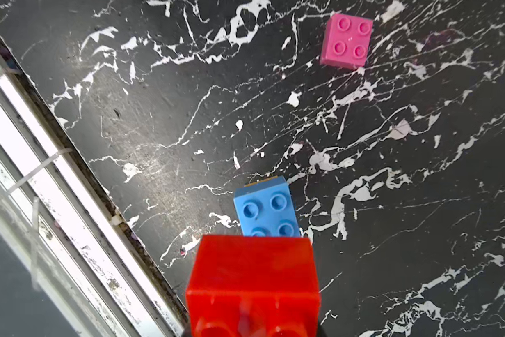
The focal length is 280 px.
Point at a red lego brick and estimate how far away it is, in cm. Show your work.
Location: (254, 299)
Endpoints: (191, 325), (316, 325)
Apparent span = 316 - 191 = 125 px
Real span ≈ 3.0 cm
Depth = focal length × real span / apparent span = 280 × 3.0 / 125 = 6.7 cm
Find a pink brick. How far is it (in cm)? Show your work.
Location: (347, 37)
Endpoints: (324, 37), (368, 45)
Apparent span = √((368 - 324)² + (45 - 37)²) = 45 px
Real span ≈ 3.5 cm
Depth = focal length × real span / apparent span = 280 × 3.5 / 45 = 21.8 cm
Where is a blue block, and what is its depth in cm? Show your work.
Location: (262, 200)
Endpoints: (239, 220), (293, 205)
Apparent span = √((293 - 239)² + (220 - 205)²) = 56 px
Real span ≈ 3.2 cm
Depth = focal length × real span / apparent span = 280 × 3.2 / 56 = 16.0 cm
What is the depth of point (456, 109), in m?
0.246
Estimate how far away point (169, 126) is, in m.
0.242
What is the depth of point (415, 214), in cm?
26.2
